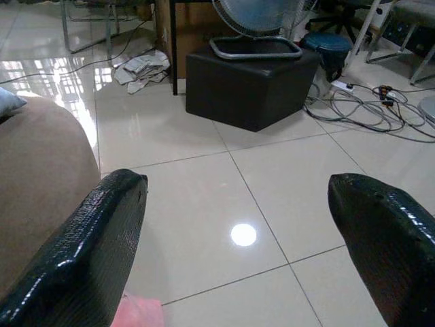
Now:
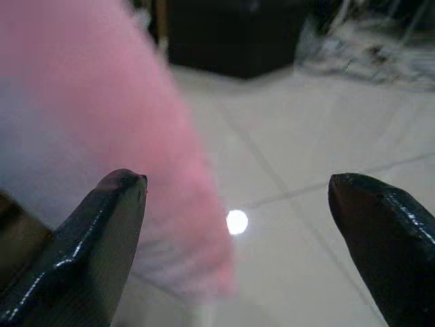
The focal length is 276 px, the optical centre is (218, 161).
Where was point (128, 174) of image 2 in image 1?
on the gripper
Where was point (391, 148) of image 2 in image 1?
hidden
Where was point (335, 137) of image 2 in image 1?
hidden
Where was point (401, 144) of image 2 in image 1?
hidden
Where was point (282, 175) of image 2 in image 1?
[286, 243]
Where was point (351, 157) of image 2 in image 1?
hidden
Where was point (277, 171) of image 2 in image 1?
[282, 238]
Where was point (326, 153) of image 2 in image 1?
[327, 219]
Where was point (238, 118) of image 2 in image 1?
[249, 181]
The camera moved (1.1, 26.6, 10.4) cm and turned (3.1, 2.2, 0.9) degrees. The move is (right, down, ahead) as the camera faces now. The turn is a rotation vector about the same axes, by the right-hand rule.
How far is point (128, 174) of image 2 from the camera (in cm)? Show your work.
Same point in image 1: it moves with the camera, so can't triangulate
Depth ≈ 9.4 cm
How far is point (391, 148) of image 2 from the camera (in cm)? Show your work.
Same point in image 1: hidden, so can't triangulate
Depth ≈ 86.6 cm
